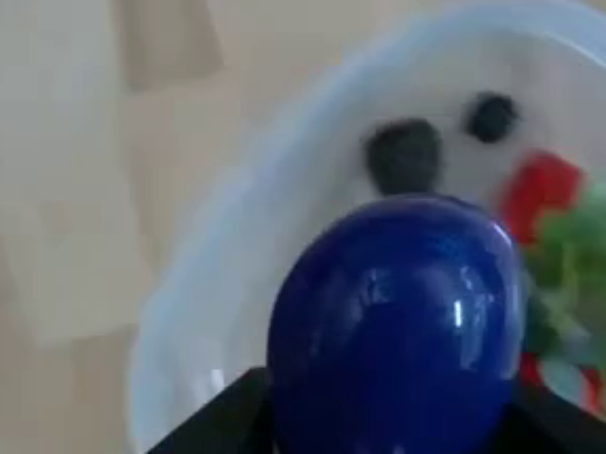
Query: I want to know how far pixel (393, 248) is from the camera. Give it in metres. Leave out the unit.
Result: 0.084
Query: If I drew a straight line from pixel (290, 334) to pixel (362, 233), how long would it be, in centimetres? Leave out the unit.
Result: 1.6
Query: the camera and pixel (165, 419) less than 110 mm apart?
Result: No
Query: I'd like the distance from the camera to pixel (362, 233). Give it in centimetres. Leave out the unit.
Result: 8.6
